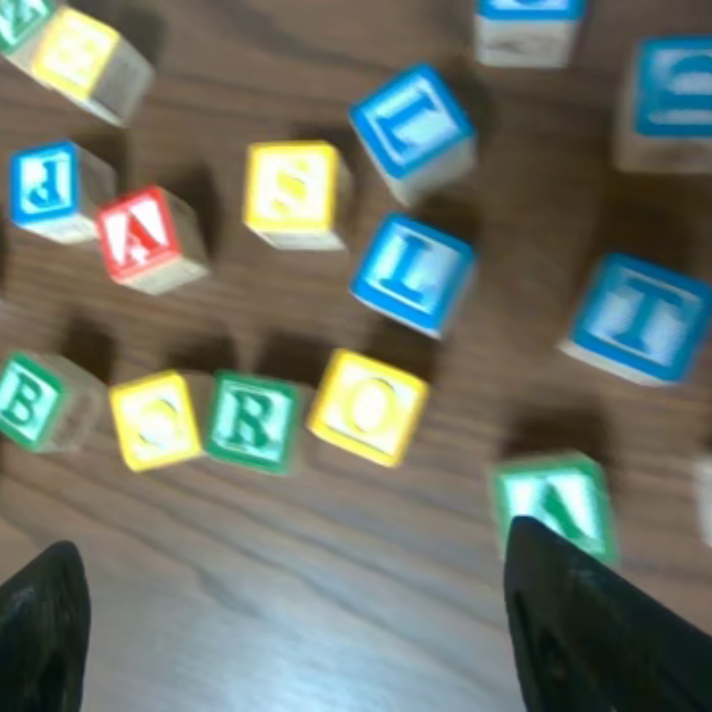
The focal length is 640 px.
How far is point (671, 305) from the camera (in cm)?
18.3
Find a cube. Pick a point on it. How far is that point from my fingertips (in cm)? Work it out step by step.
Where the fingertips would meet: at (274, 588), depth ≈ 9.5 cm
Cube: at (412, 277), depth ≈ 20.6 cm
Forward = object depth - fingertip depth = 20.6 - 9.5 = 11.1 cm
Right of the fingertips ≈ 4.4 cm
Down from the fingertips ≈ -5.9 cm
Straight-line distance = √(forward² + right² + down²) = √(11.1² + 4.4² + (-5.9)²) = 13.3 cm
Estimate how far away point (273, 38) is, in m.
0.261
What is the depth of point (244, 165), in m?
0.260
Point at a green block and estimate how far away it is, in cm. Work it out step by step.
Location: (254, 424)
Edge pixels: (245, 465), (261, 379)
Size in the image = √((261 - 245)² + (465 - 379)²) = 87 px
Physical size ≈ 3.0 cm
Distance = focal length · physical size / size in the image = 640 · 3.0 / 87 = 22.1 cm
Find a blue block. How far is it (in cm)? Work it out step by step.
Location: (641, 329)
Edge pixels: (623, 372), (664, 269)
Size in the image = √((664 - 623)² + (372 - 269)²) = 111 px
Physical size ≈ 3.2 cm
Distance = focal length · physical size / size in the image = 640 · 3.2 / 111 = 18.5 cm
